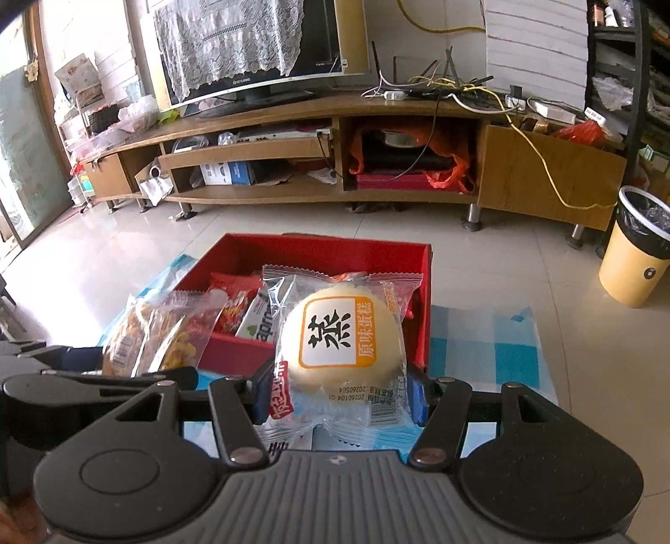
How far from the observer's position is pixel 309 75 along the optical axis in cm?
85.2

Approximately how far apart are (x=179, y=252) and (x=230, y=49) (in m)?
0.78

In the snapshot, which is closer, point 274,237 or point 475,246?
point 274,237

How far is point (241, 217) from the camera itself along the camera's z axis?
1.13 m

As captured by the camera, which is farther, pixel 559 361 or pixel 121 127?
pixel 121 127

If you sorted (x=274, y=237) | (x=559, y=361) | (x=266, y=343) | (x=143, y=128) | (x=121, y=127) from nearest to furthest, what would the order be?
(x=266, y=343), (x=274, y=237), (x=559, y=361), (x=121, y=127), (x=143, y=128)

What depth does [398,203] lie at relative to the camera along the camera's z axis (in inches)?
40.24

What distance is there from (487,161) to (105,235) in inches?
67.02

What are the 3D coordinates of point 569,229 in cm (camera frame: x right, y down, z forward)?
(81.2, -21.7, 85.8)

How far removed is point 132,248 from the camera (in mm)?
1122

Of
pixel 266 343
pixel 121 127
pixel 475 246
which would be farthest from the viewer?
pixel 121 127

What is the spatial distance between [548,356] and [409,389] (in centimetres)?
65.3

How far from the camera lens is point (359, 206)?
3.371ft

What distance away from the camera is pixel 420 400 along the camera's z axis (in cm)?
9.7

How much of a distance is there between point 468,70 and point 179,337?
3.859 feet

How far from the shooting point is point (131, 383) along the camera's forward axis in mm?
122

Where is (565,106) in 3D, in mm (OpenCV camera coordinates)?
(719, -583, 654)

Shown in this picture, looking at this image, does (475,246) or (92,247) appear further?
(92,247)

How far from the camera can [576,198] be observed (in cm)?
63.1

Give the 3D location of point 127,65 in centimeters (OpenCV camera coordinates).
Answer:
(-114.1, -122.4, 105.8)

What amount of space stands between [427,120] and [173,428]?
36.92 inches

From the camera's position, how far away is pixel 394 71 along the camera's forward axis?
91.7 centimetres

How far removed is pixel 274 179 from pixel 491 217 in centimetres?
77.4
